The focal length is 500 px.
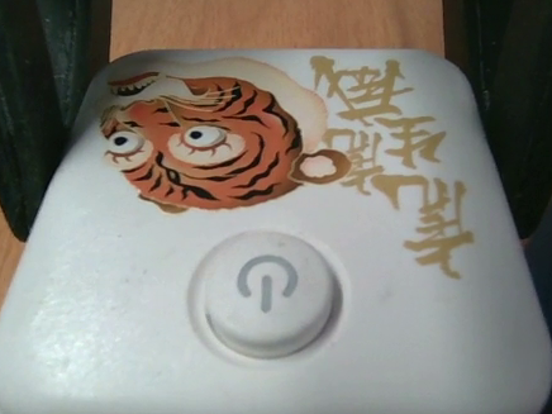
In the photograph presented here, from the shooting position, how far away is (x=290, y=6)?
0.849 feet

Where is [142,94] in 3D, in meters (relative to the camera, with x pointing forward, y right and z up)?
(0.068, -0.018, 0.015)

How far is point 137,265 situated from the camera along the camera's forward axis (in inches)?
2.02

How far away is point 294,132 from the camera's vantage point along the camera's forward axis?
0.06 metres

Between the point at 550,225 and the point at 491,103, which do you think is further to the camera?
the point at 550,225

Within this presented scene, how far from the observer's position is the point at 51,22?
0.244ft

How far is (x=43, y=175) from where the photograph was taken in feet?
0.20

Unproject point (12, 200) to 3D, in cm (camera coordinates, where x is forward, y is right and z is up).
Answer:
(6.3, -3.3, 0.1)

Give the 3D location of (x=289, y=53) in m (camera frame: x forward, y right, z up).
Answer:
(0.073, 0.002, 0.022)

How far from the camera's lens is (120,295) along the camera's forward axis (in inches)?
1.94

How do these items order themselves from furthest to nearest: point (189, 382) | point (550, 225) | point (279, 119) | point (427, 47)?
1. point (427, 47)
2. point (550, 225)
3. point (279, 119)
4. point (189, 382)

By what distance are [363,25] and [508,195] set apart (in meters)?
0.20

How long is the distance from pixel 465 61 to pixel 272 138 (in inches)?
1.47

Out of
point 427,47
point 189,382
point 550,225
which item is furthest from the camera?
point 427,47

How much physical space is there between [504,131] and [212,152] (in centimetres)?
3.9

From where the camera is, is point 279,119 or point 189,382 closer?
point 189,382

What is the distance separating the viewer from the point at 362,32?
24.2 cm

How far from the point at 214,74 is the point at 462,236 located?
0.04m

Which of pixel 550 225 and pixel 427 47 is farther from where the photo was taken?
pixel 427 47

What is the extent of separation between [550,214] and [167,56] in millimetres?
77

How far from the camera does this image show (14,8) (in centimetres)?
5.6

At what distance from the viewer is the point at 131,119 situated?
6.5 centimetres
